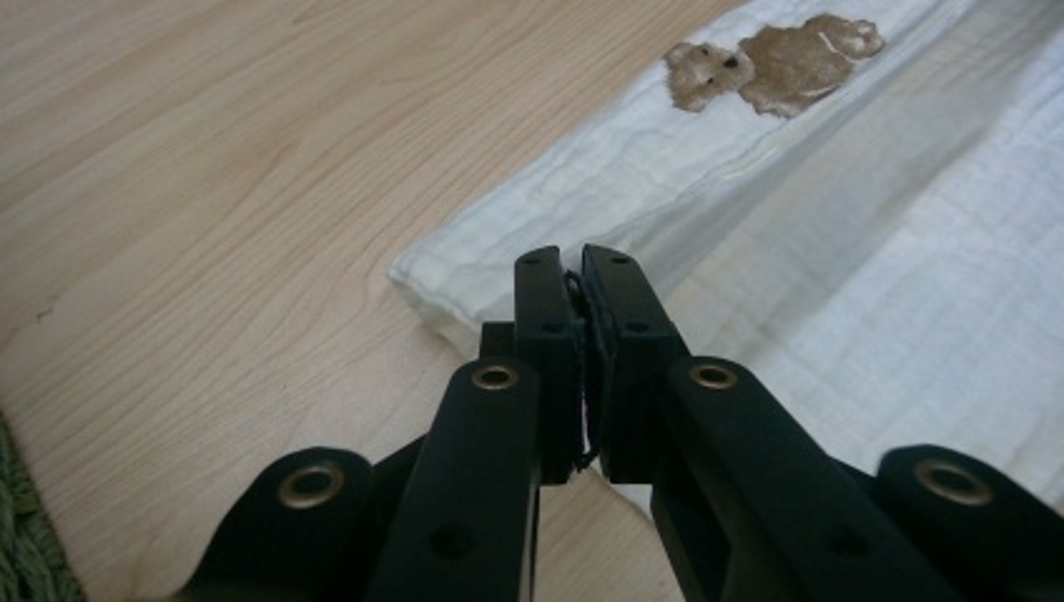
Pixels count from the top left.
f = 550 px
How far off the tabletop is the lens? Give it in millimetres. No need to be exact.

161 millimetres.

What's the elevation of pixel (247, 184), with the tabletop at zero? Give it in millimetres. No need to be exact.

0 millimetres.

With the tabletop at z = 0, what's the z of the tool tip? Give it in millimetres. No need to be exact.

60 millimetres.

